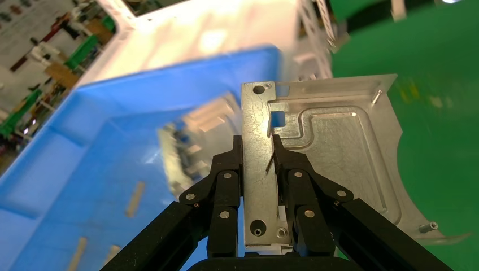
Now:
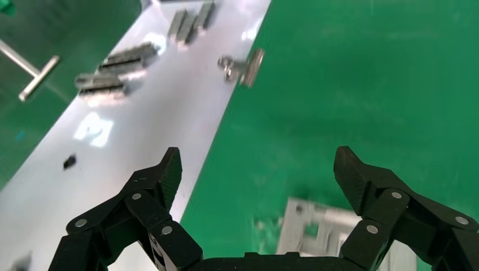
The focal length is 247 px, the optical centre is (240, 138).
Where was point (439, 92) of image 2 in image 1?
out of view
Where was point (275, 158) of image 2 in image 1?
out of view
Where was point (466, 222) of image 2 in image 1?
on the gripper
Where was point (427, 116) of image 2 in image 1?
out of view
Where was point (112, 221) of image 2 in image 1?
on the gripper
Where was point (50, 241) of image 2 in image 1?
out of view
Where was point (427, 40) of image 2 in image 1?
out of view
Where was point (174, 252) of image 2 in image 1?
on the gripper
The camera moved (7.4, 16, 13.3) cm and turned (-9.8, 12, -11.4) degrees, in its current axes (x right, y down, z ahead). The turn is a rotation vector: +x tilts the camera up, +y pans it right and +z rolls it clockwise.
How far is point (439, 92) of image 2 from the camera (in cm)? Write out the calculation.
In image 1: out of view, so can't triangulate
Estimated depth ~ 27.8 cm
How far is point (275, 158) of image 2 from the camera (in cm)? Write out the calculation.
In image 1: out of view, so can't triangulate
Estimated depth ~ 28.3 cm
